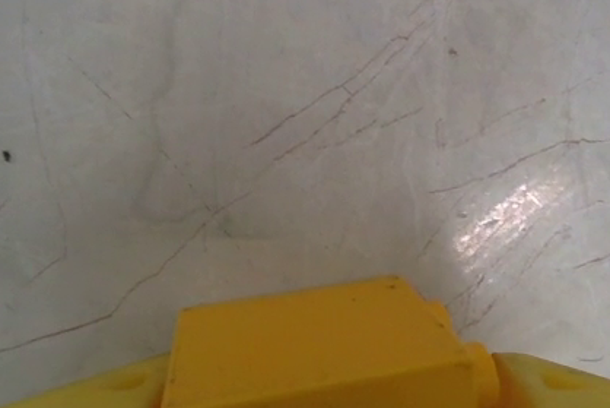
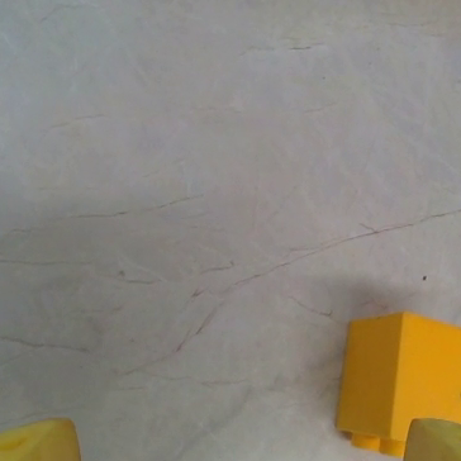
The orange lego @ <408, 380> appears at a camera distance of 5.8 inches.
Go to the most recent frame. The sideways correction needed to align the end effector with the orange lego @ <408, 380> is 2.0 inches right.
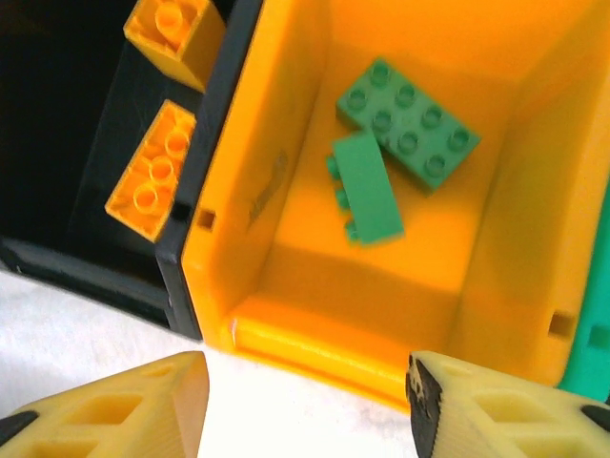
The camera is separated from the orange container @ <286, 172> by 7.2 inches.
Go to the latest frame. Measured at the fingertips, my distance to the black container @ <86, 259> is 5.4 inches.
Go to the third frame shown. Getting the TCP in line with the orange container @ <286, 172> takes 0.4 inches left and 0.7 inches up.
